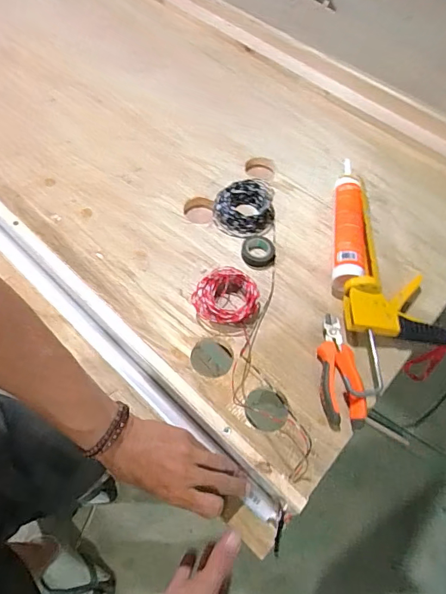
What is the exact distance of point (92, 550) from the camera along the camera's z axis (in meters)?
1.20

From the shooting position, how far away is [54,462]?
2.041 feet

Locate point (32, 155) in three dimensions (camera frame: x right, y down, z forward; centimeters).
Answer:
(-35.7, -26.5, 77.0)

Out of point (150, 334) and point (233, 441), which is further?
point (150, 334)

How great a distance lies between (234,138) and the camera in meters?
0.84

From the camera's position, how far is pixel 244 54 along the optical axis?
101.9cm

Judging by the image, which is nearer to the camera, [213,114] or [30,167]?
[30,167]

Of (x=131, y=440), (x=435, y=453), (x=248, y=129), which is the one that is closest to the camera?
(x=131, y=440)

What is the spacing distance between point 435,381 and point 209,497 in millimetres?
1294

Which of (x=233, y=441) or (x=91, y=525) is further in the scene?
(x=91, y=525)

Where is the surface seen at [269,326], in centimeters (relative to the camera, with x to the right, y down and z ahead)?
(6.8, 4.3, 60.4)

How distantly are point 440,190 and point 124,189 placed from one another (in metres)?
0.60

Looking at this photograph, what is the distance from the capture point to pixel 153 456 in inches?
17.07

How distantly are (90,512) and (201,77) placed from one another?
4.116 feet

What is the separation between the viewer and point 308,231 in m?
0.71

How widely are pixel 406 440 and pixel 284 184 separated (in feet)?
3.61

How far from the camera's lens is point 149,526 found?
4.121 feet

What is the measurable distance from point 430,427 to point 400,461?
6.51 inches

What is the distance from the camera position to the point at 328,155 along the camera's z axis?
2.698 ft

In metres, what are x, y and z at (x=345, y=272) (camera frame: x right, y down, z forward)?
(0.182, -0.037, 0.613)

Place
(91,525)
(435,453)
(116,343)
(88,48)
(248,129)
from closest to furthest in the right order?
(116,343) → (248,129) → (88,48) → (91,525) → (435,453)

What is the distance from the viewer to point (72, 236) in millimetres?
674

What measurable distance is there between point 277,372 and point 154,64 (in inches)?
35.18
